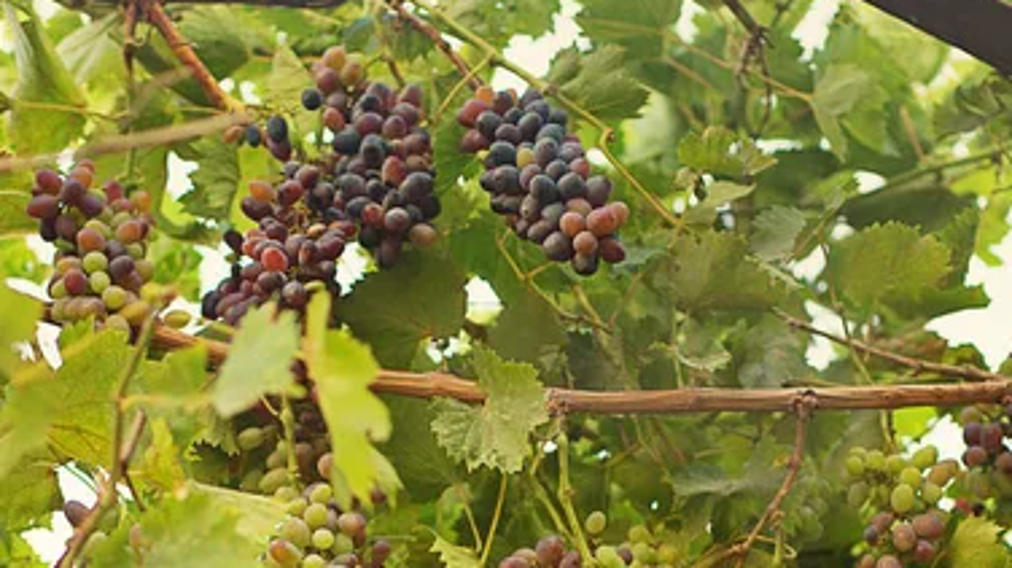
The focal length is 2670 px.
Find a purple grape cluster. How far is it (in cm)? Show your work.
Pixel: (335, 195)
Opposite edges: (235, 321), (418, 87)
Span in pixels = sqrt((418 - 235)**2 + (321 - 87)**2) = 297 px
Physical span ~ 17.8 cm
Depth = focal length * physical span / span in pixels = 2670 * 17.8 / 297 = 160.0 cm
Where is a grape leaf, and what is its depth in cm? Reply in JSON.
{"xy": [173, 561], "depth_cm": 121.9}
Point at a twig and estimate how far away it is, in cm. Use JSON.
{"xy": [684, 399], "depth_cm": 159.2}
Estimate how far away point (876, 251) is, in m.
1.771
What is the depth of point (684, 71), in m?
1.950
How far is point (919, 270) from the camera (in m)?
1.766
